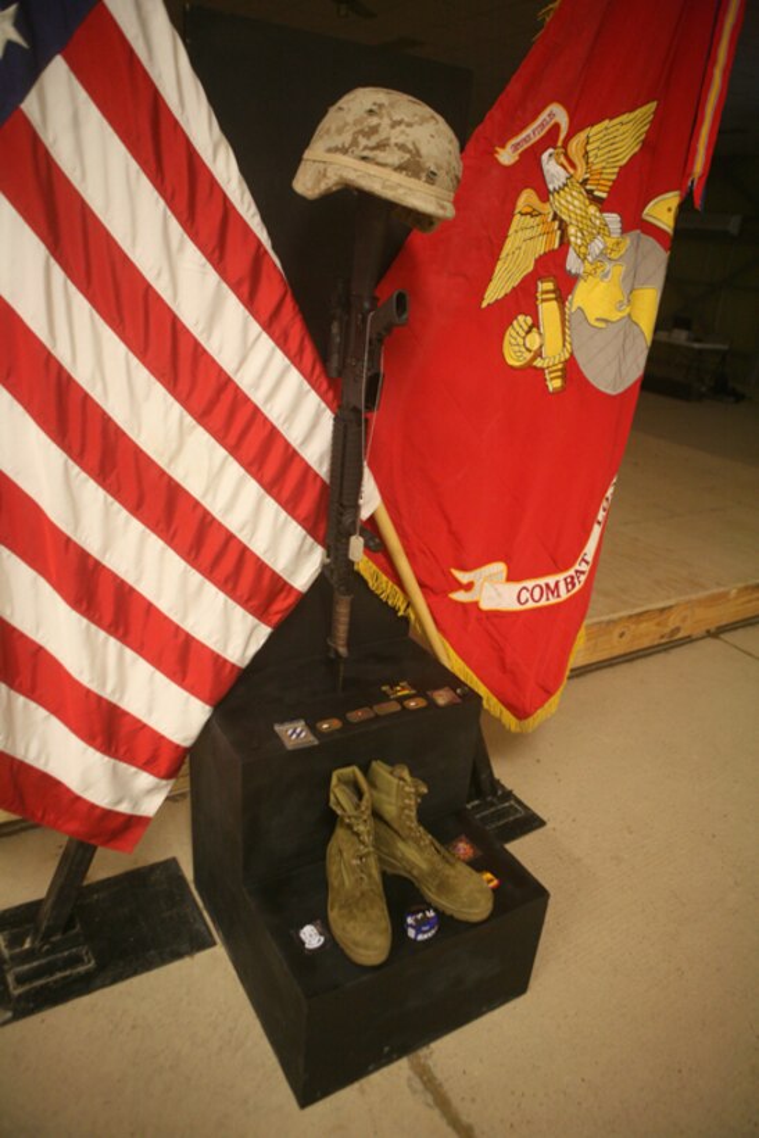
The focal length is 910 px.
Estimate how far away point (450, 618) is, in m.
1.857
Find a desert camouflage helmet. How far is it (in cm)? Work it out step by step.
Location: (385, 154)
Opposite edges: (314, 135), (459, 176)
Span in pixels = sqrt((459 - 314)**2 + (176 - 135)**2) = 151 px
Physical span ~ 21.9 cm
Distance from the camera = focal length * physical span / span in pixels = 910 * 21.9 / 151 = 132.0 cm
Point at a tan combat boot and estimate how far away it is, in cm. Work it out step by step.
Location: (355, 873)
Opposite edges: (344, 766), (364, 963)
Span in pixels = sqrt((364 - 344)**2 + (963 - 766)**2) = 198 px
Physical span ~ 32.5 cm
Distance from the camera = focal length * physical span / span in pixels = 910 * 32.5 / 198 = 149.4 cm
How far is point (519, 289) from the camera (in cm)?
167.0
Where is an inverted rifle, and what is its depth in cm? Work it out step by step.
Location: (355, 405)
Opposite edges: (339, 684), (372, 197)
Span in pixels = sqrt((372 - 339)**2 + (684 - 197)**2) = 488 px
Physical span ~ 82.2 cm
Distance from the camera = focal length * physical span / span in pixels = 910 * 82.2 / 488 = 153.3 cm
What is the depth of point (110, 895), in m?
1.766
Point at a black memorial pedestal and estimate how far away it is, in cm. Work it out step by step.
Location: (296, 830)
Opposite edges: (312, 589), (379, 1063)
Span in pixels = sqrt((379 - 312)**2 + (1063 - 589)**2) = 479 px
Physical span ~ 82.9 cm
Distance from the camera = focal length * physical span / span in pixels = 910 * 82.9 / 479 = 157.5 cm
